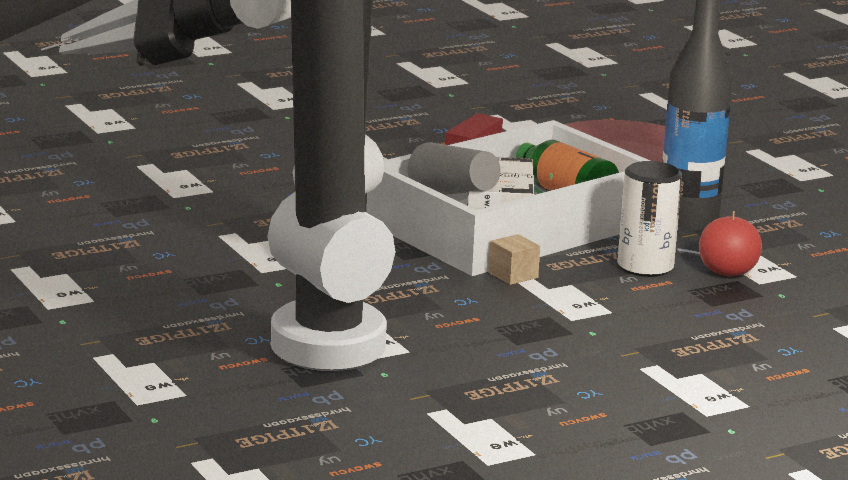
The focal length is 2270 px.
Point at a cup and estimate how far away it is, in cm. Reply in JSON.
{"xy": [453, 168], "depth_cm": 267.3}
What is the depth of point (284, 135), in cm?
303.9
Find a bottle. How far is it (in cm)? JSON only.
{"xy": [563, 164], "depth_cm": 276.5}
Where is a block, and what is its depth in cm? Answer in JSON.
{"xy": [514, 259], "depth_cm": 258.9}
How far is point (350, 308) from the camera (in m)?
2.375
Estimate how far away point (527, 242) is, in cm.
261.2
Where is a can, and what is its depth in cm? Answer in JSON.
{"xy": [649, 218], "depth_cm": 260.7}
